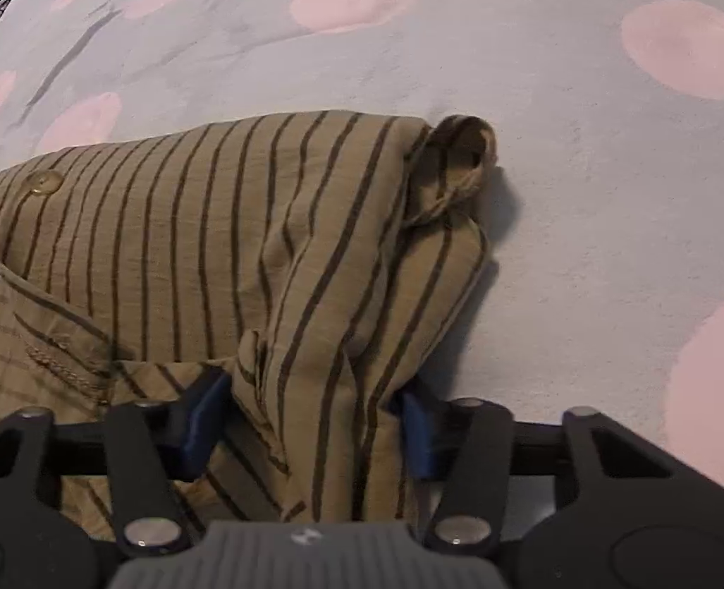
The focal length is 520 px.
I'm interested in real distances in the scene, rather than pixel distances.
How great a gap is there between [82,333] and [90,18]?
34.3 centimetres

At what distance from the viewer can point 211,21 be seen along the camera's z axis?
11.28 inches

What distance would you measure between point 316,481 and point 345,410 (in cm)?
1.7

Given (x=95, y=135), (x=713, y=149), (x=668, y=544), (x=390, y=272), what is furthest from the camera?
(x=95, y=135)

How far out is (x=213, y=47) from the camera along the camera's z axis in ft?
0.89

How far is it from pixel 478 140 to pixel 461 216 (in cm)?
2.4

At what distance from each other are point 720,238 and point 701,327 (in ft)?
0.11

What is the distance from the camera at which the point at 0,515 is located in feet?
0.17

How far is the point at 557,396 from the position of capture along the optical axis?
0.14 meters

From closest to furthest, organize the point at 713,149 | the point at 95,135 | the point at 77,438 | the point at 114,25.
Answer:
the point at 77,438, the point at 713,149, the point at 95,135, the point at 114,25

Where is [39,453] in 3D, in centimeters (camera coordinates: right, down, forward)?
(-4.9, 2.5, 6.8)

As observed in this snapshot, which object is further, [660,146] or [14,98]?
[14,98]

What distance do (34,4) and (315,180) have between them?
21.97 inches

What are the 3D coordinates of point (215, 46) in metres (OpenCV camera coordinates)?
(-0.082, -0.141, 0.270)

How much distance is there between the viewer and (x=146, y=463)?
7.1 centimetres

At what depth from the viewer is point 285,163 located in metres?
0.14

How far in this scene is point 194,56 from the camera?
272mm

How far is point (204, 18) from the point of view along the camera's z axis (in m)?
0.29

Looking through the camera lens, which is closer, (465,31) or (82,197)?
(82,197)

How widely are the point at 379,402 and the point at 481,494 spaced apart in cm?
5.0

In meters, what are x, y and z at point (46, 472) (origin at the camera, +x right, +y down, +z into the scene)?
(-0.048, 0.029, 0.068)

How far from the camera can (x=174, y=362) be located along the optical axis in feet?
0.48

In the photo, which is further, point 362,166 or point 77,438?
point 362,166
